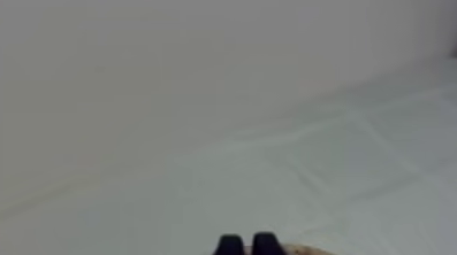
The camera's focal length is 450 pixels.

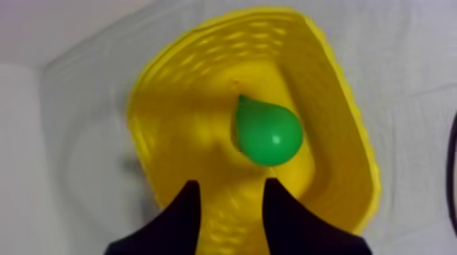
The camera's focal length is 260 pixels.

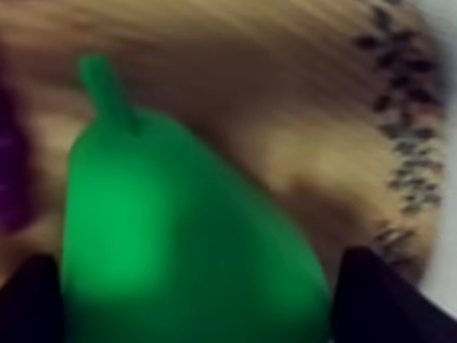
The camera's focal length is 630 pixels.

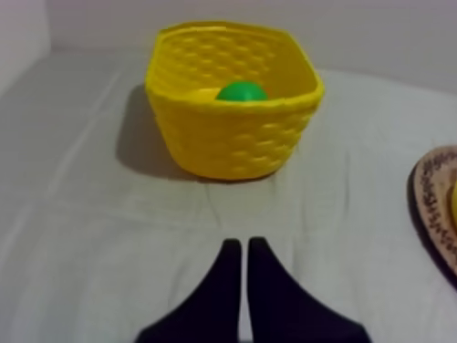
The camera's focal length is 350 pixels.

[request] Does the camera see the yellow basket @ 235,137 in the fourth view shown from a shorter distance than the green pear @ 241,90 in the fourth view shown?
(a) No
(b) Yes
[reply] b
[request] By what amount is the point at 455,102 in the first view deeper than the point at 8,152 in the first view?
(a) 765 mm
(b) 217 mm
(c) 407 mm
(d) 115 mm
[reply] c
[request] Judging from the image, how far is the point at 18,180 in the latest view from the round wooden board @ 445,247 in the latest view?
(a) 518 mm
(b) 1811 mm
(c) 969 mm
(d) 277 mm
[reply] a
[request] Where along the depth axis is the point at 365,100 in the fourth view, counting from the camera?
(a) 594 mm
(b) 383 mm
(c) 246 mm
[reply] a
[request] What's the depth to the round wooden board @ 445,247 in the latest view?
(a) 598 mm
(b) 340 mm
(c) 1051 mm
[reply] b
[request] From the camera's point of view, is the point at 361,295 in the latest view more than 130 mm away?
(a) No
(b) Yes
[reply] b
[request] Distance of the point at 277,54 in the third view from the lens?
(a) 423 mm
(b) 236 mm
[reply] b
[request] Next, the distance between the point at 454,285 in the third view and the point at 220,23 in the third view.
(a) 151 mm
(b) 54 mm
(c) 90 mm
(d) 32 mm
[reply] a
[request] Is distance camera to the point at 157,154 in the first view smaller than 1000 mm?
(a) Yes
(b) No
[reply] a
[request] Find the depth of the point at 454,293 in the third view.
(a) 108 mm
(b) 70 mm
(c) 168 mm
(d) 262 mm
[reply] d
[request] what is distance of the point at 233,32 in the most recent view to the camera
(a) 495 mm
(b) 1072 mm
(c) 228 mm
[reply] a
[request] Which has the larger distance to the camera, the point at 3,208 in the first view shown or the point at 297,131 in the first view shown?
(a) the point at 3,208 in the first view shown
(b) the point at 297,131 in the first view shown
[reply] b
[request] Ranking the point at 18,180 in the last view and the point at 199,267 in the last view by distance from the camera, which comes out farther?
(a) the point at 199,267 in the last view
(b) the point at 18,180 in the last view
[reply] b
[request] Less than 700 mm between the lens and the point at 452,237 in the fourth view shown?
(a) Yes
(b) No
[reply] a
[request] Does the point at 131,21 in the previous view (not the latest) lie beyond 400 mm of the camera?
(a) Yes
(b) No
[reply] b
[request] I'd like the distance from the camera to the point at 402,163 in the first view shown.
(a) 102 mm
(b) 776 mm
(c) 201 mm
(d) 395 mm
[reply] b
